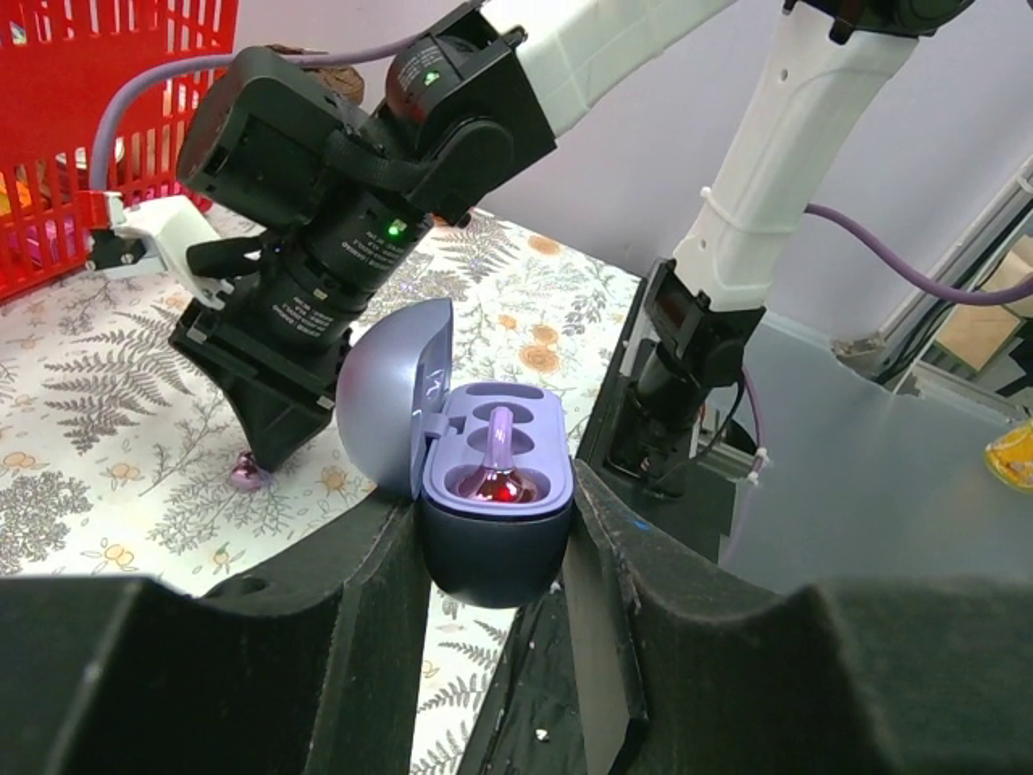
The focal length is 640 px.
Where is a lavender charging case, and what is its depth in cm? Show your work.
Position in the image: (414, 435)
Endpoints: (381, 322), (556, 576)
Size in the image = √((556 - 381)² + (576 - 322)²) = 308 px
True size ≈ 5.5 cm
Depth = focal length · true size / size in the image = 640 · 5.5 / 308 = 11.4 cm
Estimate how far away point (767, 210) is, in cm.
41.1
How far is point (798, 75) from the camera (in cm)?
35.8
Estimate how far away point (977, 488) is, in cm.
64.8
